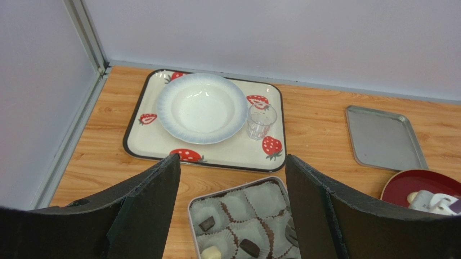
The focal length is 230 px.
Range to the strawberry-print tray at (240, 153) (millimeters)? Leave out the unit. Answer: 527
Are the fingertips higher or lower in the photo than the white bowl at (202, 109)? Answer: lower
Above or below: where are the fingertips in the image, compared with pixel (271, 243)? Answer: above
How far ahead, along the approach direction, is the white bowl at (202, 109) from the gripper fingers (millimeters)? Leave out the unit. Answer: 321
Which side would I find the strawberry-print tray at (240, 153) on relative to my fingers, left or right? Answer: right
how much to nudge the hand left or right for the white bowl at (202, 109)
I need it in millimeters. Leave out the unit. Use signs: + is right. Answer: -77
